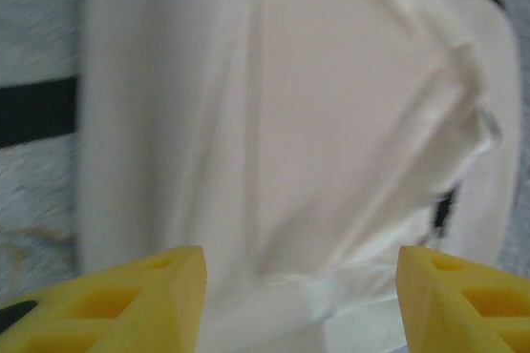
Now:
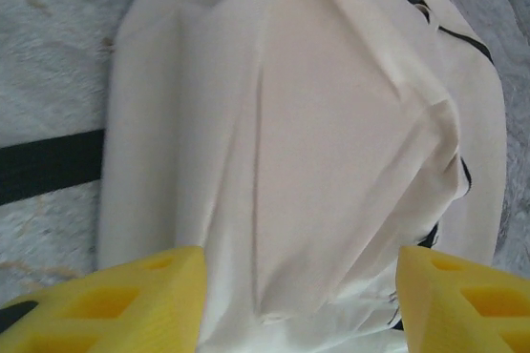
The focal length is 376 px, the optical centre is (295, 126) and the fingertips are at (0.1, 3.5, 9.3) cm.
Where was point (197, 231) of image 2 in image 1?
[182, 178]
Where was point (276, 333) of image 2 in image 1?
[280, 296]
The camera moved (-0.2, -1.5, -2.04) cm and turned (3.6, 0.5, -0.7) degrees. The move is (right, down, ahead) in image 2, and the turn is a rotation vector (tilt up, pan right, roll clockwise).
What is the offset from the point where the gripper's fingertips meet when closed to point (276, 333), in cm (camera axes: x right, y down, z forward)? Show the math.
Match in image 1: (280, 296)
Lens distortion: small
Without the rotation = (280, 296) rotated by (-3.6, -0.5, 0.7) degrees = (274, 325)
Shift in y = 325 − 333 = -8 px, too small to triangulate
Depth by eye ≈ 18.1 cm
Right of the camera = (x − centre x) × depth / focal length = (276 − 295) × 18.1 / 376 = -0.9 cm
Down from the camera = (y − centre y) × depth / focal length = (333 − 126) × 18.1 / 376 = 10.0 cm
From the fingertips = (right, down, depth) − fingertips = (-0.9, 10.0, 18.1) − (0.1, 3.5, 9.3) = (-1.0, 6.5, 8.8) cm
Would closing now pinch that exact spot? no
